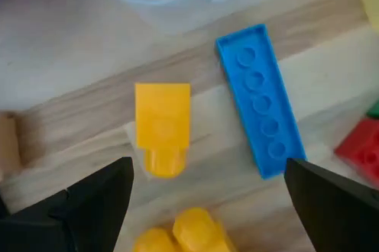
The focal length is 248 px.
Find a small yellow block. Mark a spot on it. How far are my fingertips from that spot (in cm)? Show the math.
Where the fingertips would meet: pixel (213, 170), depth ≈ 11.0 cm
Small yellow block: pixel (162, 126), depth ≈ 13.9 cm
Ahead = object depth − fingertip depth = 13.9 − 11.0 = 2.9 cm
Right of the fingertips ≈ -2.6 cm
Down from the fingertips ≈ -1.9 cm
Distance = √(ahead² + right² + down²) = √(2.9² + (-2.6)² + (-1.9)²) = 4.3 cm
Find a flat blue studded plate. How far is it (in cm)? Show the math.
Position in the image: (260, 99)
Edge pixels: (238, 109), (286, 93)
Span in the image = √((286 − 238)² + (109 − 93)²) = 51 px
True span ≈ 3.2 cm
Distance from the camera = focal length × true span ÷ span in the image = 248 × 3.2 ÷ 51 = 15.6 cm
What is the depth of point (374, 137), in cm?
15.5
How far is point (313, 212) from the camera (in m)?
0.087
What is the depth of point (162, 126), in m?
0.139
